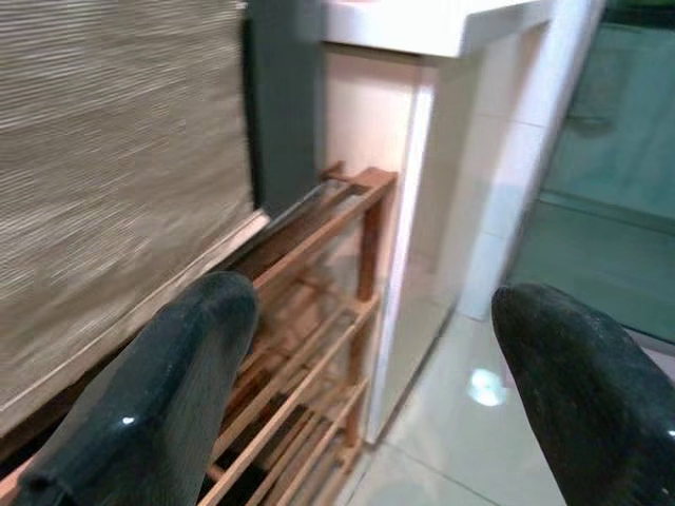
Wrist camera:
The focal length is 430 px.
Need depth of pixel (x=426, y=465) from the camera. (Unit: cm) No need to be exact.
Answer: 82 cm.
For this photo, is pixel (x=238, y=247) or pixel (x=435, y=443) closer to the camera?
Answer: Pixel (x=238, y=247).
Camera-to-pixel (x=19, y=230) range? (Unit: cm) No need to be exact.
Answer: 16 cm.
How far away does pixel (x=233, y=300) sit from the point where this was shot? (Unit: cm) No need to be exact.
Answer: 9 cm.
please estimate depth for pixel (x=363, y=463)
(Unit: cm) No need to be exact.
Answer: 82 cm.
Pixel (x=204, y=137) — depth? (Unit: cm) No need to be exact.
Answer: 24 cm.
